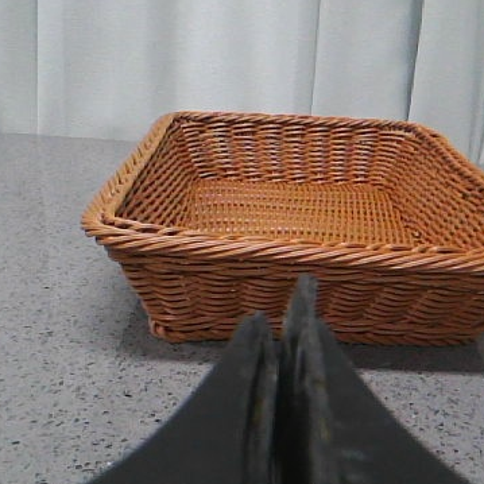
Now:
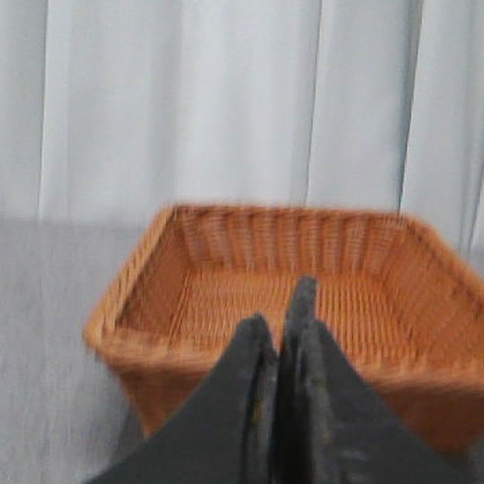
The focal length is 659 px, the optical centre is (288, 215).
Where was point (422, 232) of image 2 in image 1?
[432, 137]
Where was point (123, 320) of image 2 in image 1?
[123, 212]
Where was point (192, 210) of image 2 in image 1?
[193, 118]
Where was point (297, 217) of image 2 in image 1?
[302, 124]
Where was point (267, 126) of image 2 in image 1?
[270, 33]
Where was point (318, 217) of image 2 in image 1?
[324, 125]
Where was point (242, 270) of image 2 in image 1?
[245, 179]
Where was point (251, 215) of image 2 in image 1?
[254, 122]
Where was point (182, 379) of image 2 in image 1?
[185, 264]
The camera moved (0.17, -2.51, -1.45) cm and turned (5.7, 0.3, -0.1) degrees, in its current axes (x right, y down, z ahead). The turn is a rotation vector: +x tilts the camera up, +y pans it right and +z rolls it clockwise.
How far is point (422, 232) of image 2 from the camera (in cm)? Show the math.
In image 1: (432, 137)
Lens distortion: small
Without the rotation = (432, 137) rotated by (-5.7, -0.3, 0.1) degrees = (428, 203)
Shift in y = 203 - 232 = -29 px
Pixels from centre = 203 - 215 = -12 px
Depth = (focal length * move down - pixels from centre * move ahead) / shift = (659 * (-2.51) - (-12) * (-1.45)) / (-29) = (-1654.09 - 17.4) / (-29) = -1671.49 / (-29) = 57.6 cm
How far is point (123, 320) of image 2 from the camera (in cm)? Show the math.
In image 1: (123, 212)
Lens distortion: small
Without the rotation = (123, 212) rotated by (-5.7, -0.3, 0.1) degrees = (119, 277)
Shift in y = 277 - 320 = -43 px
Pixels from centre = 277 - 215 = 62 px
Depth = (focal length * move down - pixels from centre * move ahead) / shift = (659 * (-2.51) - 62 * (-1.45)) / (-43) = (-1654.09 - (-89.9)) / (-43) = -1564.19 / (-43) = 36.4 cm
